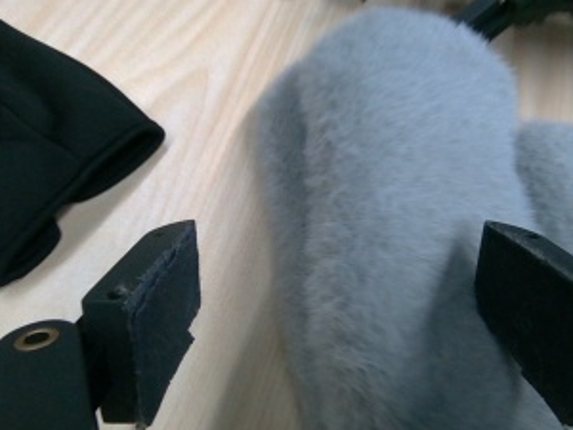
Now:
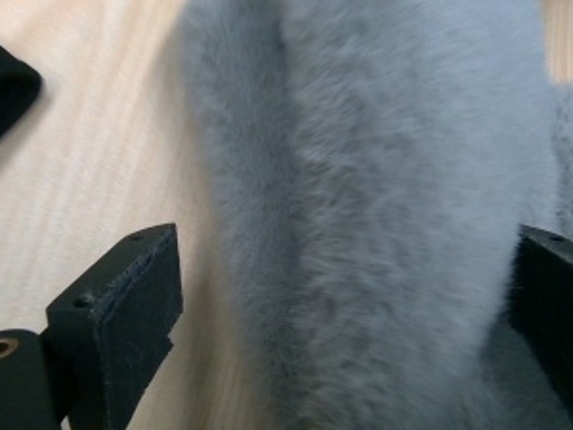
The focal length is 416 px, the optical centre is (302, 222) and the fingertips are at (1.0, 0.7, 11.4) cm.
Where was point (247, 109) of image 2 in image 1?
[296, 162]
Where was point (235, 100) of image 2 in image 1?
[289, 156]
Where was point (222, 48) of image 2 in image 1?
[284, 124]
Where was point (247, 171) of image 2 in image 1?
[293, 201]
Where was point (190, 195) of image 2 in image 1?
[255, 220]
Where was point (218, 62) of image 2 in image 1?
[281, 132]
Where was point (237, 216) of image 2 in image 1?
[284, 232]
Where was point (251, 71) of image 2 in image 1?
[306, 138]
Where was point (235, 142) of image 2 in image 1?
[287, 183]
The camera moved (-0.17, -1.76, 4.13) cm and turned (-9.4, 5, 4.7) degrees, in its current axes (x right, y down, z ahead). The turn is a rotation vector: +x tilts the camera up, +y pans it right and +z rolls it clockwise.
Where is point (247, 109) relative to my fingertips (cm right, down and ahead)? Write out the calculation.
In image 1: (296, 162)
Lens distortion: small
With the camera's turn undone = (296, 162) rotated by (9.4, -5, -4.7) degrees = (251, 92)
Shift in y = 92 - 109 = -17 px
Pixels from centre = 92 - 222 = -130 px
Depth = (focal length * move down - pixels from centre * move ahead) / shift = (416 * (-1.76) - (-130) * 4.13) / (-17) = (-732.16 - (-536.9)) / (-17) = -195.26 / (-17) = 11.5 cm
Right of the camera = (x - centre x) * depth / focal length = (247 - 302) * 11.5 / 416 = -1.5 cm
Down from the camera = (y - centre y) * depth / focal length = (109 - 222) * 11.5 / 416 = -3.1 cm
Offset = (right, down, depth) - fingertips = (-1.5, -3.1, 11.5) - (1.0, 0.7, 11.4) = (-2.5, -3.8, 0.1) cm
Between the fingers? no
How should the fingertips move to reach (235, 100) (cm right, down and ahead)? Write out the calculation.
In image 1: (289, 156)
Lens distortion: small, but the shift is too small to rely on once the turn is undone
Depth ≈ 12.1 cm
Right of the camera = (x - centre x) * depth / focal length = (235 - 302) * 12.1 / 416 = -1.9 cm
Down from the camera = (y - centre y) * depth / focal length = (100 - 222) * 12.1 / 416 = -3.5 cm
Offset = (right, down, depth) - fingertips = (-1.9, -3.5, 12.1) - (1.0, 0.7, 11.4) = (-2.9, -4.2, 0.7) cm
Between the fingers? no
